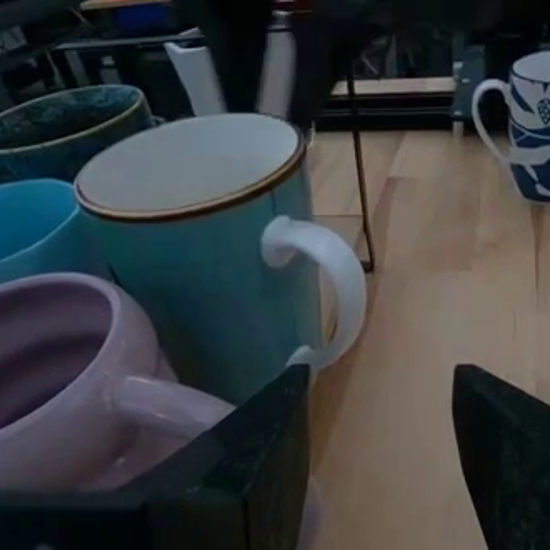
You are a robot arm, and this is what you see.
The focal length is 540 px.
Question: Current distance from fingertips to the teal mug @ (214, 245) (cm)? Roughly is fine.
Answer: 10 cm

